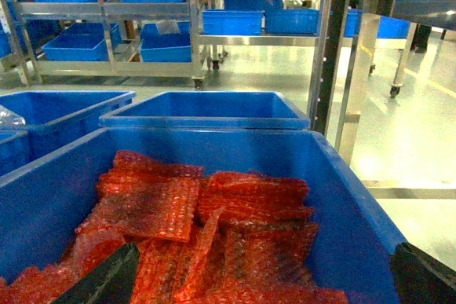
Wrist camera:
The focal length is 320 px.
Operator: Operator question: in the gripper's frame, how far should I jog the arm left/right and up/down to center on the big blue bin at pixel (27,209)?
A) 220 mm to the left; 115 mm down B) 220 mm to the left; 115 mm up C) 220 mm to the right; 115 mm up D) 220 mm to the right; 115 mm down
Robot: A
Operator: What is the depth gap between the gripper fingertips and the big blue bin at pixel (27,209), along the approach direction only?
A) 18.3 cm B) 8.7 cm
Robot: A
